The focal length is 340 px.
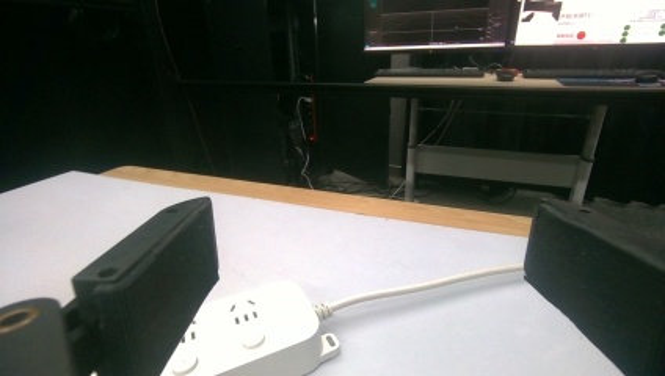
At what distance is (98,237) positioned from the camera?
1.340 ft

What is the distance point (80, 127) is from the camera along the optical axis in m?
1.231

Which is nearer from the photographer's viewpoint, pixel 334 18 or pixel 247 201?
pixel 247 201

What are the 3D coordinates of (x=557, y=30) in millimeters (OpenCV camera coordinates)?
(900, -628, 1350)

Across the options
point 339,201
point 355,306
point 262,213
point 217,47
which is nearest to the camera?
point 355,306

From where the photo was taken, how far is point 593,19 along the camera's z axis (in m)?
1.288

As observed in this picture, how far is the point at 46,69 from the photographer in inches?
43.64

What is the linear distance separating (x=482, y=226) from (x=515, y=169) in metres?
1.342

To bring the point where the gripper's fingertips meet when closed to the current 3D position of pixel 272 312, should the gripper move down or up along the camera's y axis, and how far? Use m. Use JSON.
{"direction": "down", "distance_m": 0.087}

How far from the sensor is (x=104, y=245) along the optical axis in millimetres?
392

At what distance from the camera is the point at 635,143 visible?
1809mm

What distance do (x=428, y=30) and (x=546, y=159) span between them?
2.617 feet

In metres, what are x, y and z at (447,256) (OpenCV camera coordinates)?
(0.127, 0.075, 0.373)

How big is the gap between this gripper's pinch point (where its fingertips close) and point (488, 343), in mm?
216

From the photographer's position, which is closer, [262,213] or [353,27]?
[262,213]

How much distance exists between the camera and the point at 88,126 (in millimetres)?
1256

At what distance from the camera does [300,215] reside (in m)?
0.465

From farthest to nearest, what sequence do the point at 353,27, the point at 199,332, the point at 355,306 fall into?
the point at 353,27
the point at 355,306
the point at 199,332

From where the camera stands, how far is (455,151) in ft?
5.617

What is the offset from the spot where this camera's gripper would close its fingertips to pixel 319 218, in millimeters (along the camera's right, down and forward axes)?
(-26, 35, 346)

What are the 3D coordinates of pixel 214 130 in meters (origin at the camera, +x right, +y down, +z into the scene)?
(-0.586, -0.283, 1.694)

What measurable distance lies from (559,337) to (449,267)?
0.366ft

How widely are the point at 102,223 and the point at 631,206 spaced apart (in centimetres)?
251.9

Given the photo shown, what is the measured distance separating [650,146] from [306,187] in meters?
1.882

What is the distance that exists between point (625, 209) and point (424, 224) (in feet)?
7.232

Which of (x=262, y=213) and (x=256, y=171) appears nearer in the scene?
(x=262, y=213)

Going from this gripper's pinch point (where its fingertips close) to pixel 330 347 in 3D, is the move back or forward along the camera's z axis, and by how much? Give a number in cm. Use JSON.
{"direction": "forward", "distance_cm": 13.7}
